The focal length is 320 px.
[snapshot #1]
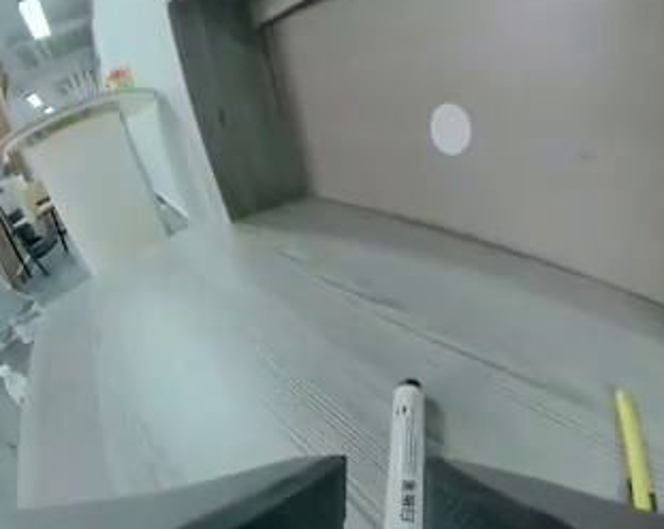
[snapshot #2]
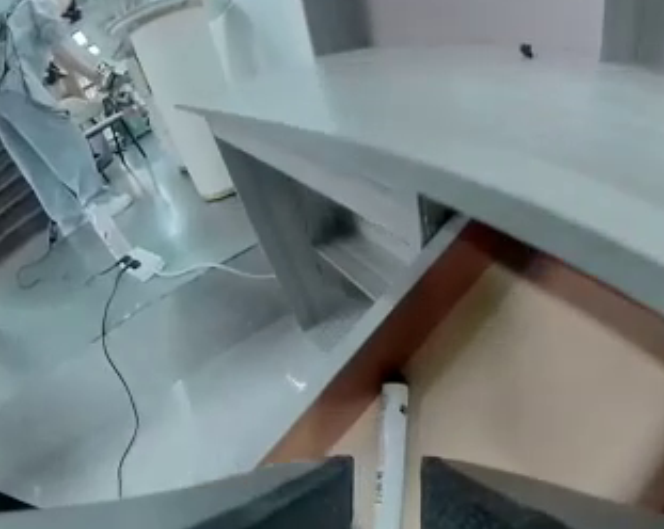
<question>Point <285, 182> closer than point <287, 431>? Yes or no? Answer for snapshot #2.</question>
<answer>No.</answer>
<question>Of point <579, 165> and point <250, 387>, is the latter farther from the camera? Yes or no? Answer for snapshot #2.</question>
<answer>Yes.</answer>
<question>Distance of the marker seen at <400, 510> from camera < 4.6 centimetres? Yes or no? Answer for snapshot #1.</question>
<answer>No.</answer>
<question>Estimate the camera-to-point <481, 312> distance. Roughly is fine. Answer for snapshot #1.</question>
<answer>Approx. 22 centimetres.</answer>
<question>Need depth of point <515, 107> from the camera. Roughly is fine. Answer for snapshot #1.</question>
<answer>Approx. 22 centimetres.</answer>
